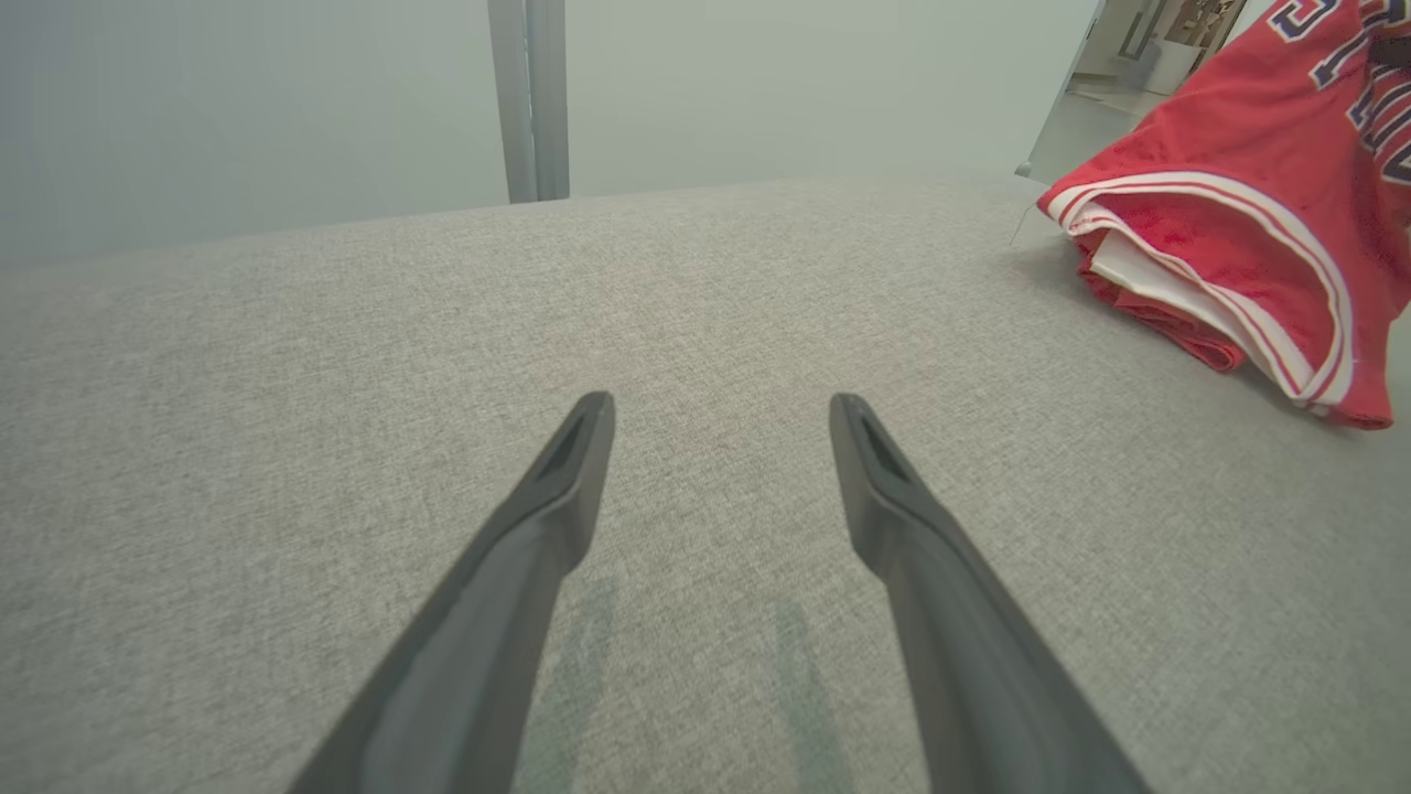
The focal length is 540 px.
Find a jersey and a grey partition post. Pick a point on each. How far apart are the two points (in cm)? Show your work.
Jersey: at (1246, 222), depth ≈ 26.9 cm
Grey partition post: at (529, 100), depth ≈ 57.0 cm
Difference in the image plane ≈ 51.9 cm
Depth difference = 57.0 - 26.9 = 30.1 cm
Straight-line distance = sqrt(difference in the image plane^2 + depth difference^2) = sqrt(51.9^2 + 30.1^2) = 60.0 cm
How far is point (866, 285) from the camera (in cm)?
27.7
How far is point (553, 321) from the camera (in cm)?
21.8
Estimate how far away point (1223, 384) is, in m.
0.259
